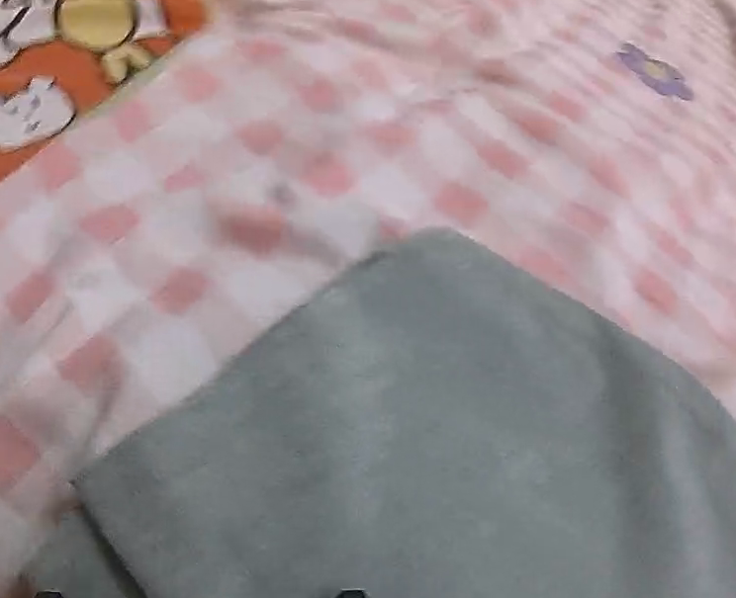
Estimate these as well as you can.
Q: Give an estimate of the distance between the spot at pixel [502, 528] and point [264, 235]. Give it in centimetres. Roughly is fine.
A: about 11 centimetres
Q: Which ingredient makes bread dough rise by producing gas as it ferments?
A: Yeast
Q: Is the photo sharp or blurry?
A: Somewhat blurry
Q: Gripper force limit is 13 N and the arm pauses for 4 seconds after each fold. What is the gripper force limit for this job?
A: 13 N
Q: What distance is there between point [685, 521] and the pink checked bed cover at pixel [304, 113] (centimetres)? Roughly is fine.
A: about 19 centimetres
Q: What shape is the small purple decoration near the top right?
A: It is shaped like a flower with rounded petals.
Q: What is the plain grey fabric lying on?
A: A pink and white checked cloth
